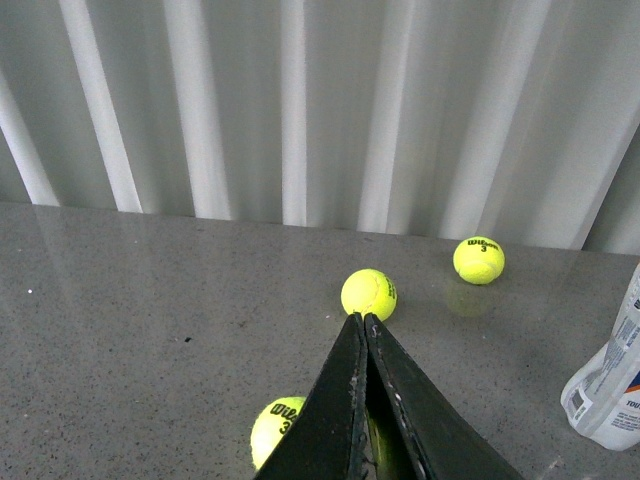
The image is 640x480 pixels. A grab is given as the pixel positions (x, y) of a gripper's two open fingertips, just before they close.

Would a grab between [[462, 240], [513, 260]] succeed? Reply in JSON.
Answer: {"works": false, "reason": "misses"}

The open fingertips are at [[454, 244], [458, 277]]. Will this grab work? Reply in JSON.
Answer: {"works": false, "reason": "slips"}

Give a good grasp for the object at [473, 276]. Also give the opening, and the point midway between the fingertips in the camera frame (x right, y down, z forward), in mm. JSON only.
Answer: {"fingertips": [[446, 256], [511, 269]], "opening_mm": 90, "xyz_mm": [226, 24, 566]}

